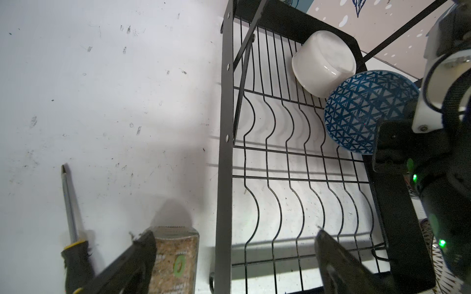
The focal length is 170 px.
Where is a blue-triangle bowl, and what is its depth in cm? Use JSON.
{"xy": [364, 112], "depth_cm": 24.2}
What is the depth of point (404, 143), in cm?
17.2
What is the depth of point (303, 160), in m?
0.274
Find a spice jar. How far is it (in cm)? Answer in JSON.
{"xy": [175, 256], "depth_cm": 14.0}
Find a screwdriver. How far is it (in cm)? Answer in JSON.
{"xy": [69, 203], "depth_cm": 16.2}
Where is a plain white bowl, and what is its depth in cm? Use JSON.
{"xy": [322, 62], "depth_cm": 26.8}
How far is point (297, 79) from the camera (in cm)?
30.4
